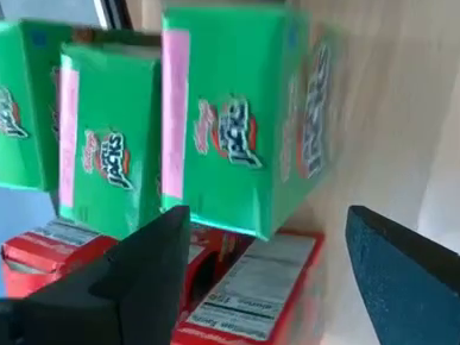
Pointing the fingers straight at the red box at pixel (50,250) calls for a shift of ninety-eight millimetres left and forty-six millimetres down.
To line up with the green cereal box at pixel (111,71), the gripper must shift left.
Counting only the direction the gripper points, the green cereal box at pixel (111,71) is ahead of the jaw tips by thirty-six millimetres.
